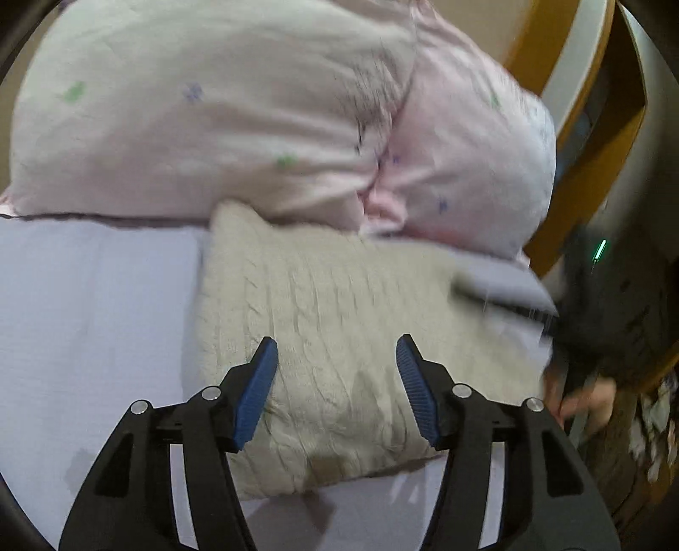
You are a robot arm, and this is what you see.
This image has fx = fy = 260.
**Question:** Camera distance of the surface at (362, 433), in millimeters? Roughly is fine.
**Answer:** 117 mm.

**Question:** How far does the camera sit from the surface at (221, 119), in millimeters? Roughly is fine.
**Answer:** 188 mm.

**Question:** how far is the surface at (229, 111) from the surface at (108, 242) in real life
Use millimeters. Roughly is fine.
**Answer:** 174 mm.

**Question:** Please report the distance between the lens and the surface at (265, 269). Use millimeters. Roughly is fine.
**Answer:** 172 mm.

**Question:** Which of the surface at (470, 216) and the surface at (108, 242) is the camera farther from?
**Answer:** The surface at (470, 216).

**Question:** Quick one: depth of the surface at (229, 111), in millimeters? Roughly is fine.
**Answer:** 186 mm.

**Question:** The surface at (170, 335) — depth, in millimeters? Roughly is fine.
**Answer:** 163 mm.

